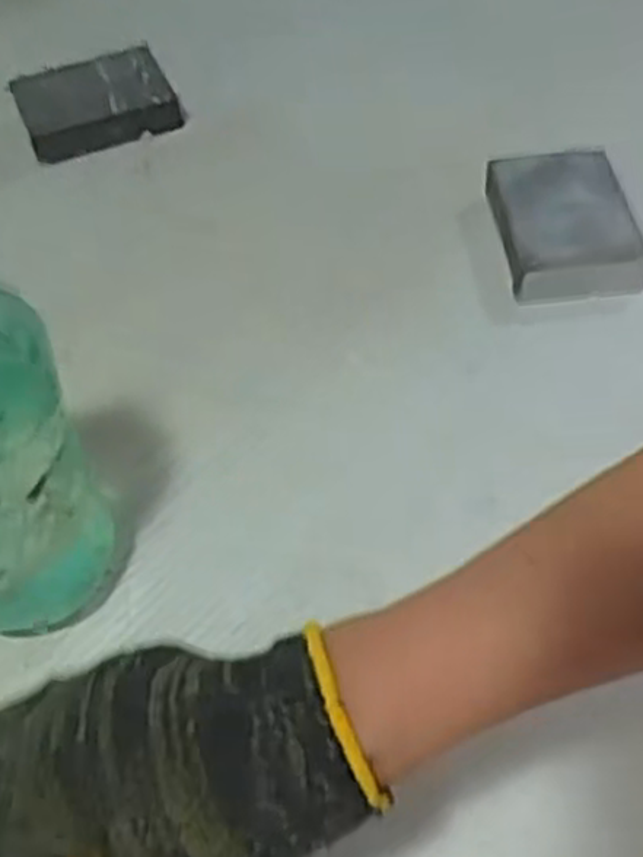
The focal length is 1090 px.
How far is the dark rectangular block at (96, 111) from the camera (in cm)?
72.6
